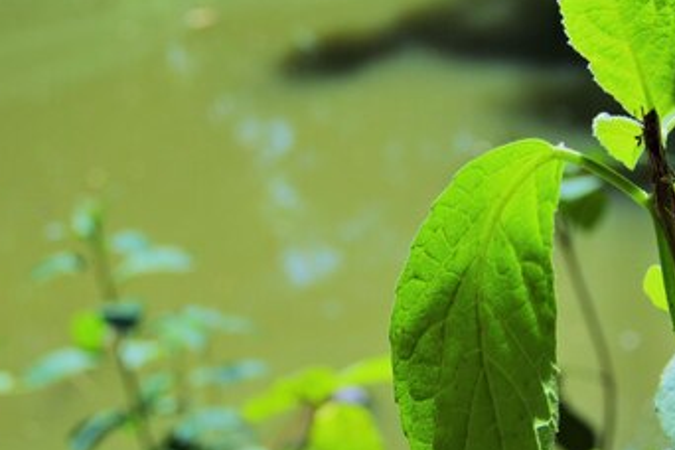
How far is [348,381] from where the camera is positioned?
3.84ft

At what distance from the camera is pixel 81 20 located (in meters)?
4.81

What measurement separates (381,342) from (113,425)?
1.25 metres

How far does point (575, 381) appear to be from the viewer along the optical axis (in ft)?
8.26

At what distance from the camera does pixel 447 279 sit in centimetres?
46

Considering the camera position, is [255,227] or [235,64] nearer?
[255,227]

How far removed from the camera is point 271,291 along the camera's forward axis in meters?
3.04

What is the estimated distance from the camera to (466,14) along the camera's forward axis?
4.27 metres

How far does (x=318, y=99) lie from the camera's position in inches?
152

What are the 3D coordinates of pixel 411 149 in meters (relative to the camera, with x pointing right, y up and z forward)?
(0.16, 0.17, 3.52)

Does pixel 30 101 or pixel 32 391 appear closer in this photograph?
pixel 32 391

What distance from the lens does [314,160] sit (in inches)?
140

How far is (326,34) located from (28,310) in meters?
1.46

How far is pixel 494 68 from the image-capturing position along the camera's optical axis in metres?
3.88

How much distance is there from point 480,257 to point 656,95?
0.26 ft

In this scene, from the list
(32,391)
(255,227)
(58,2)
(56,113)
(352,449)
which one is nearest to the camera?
(352,449)

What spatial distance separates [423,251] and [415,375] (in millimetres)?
36

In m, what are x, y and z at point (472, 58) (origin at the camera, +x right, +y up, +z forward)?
(0.34, 0.42, 3.95)

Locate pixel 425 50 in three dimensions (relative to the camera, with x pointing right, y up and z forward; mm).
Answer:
(225, 449, 4056)

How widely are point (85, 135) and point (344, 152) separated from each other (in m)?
0.76

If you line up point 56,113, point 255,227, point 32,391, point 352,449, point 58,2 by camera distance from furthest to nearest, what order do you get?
point 58,2 → point 56,113 → point 255,227 → point 32,391 → point 352,449

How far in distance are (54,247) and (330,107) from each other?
787 millimetres

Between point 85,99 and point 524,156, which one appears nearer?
point 524,156
